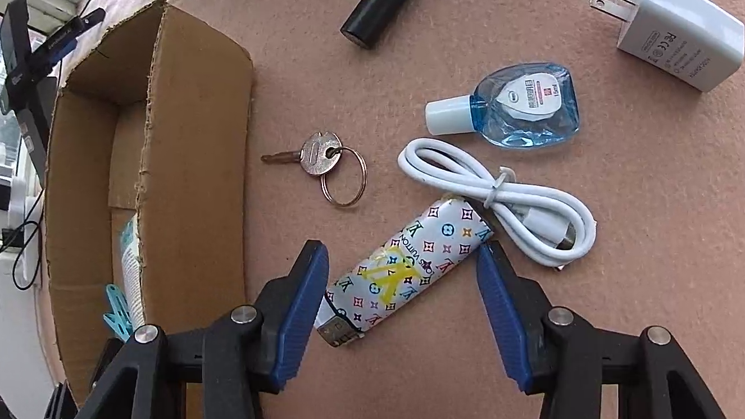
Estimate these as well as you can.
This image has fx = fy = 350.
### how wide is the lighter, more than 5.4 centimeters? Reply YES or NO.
NO

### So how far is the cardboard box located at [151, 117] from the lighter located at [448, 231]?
approx. 11.0 centimeters

